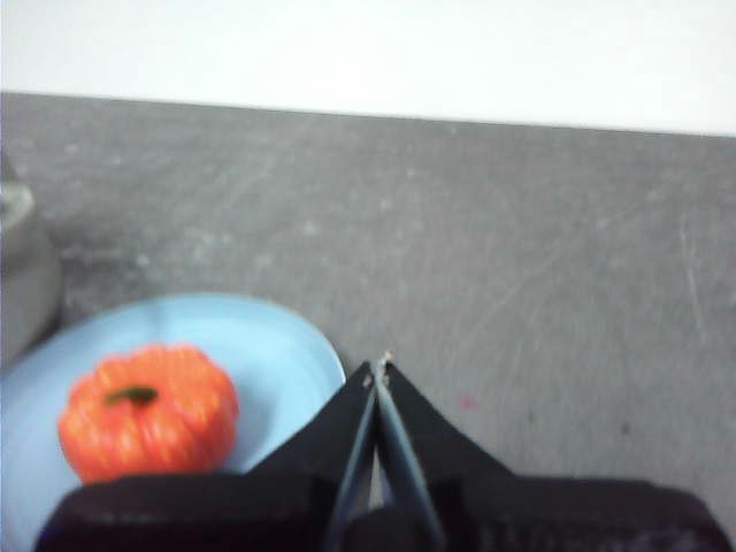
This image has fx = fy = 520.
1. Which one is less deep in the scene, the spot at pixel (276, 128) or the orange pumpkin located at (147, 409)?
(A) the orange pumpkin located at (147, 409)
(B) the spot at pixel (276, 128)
(A)
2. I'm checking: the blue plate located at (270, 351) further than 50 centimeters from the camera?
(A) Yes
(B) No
(B)
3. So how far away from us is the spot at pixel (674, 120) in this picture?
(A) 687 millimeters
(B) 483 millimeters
(A)
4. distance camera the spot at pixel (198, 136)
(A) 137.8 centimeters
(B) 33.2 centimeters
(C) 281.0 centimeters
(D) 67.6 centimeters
(D)
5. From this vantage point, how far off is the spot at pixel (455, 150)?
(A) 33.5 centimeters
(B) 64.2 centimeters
(B)
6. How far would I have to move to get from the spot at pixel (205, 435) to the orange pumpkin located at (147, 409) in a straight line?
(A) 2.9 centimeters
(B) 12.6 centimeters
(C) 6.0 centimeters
(A)
